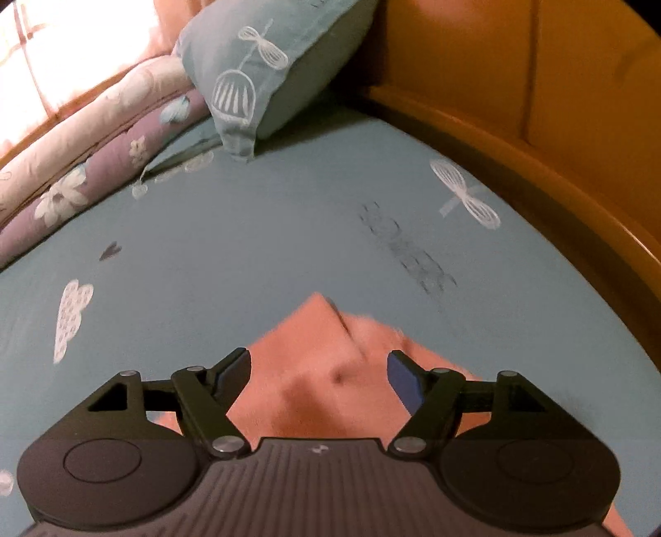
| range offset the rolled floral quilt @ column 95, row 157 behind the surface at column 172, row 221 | 0.09 m. |
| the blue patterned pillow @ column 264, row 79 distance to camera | 0.34 m. |
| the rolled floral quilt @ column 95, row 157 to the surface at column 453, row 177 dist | 0.62 m. |
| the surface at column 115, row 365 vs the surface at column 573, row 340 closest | The surface at column 573, row 340. |
